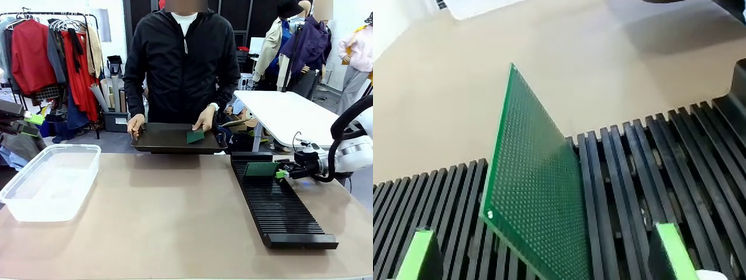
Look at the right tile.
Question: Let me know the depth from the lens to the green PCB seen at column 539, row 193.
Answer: 16.7 cm

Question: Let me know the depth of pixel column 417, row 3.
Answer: 202.6 cm

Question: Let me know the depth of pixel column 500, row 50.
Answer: 53.4 cm

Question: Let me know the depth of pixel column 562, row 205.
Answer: 18.5 cm

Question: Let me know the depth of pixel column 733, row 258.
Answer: 15.6 cm

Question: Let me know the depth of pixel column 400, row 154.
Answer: 36.1 cm

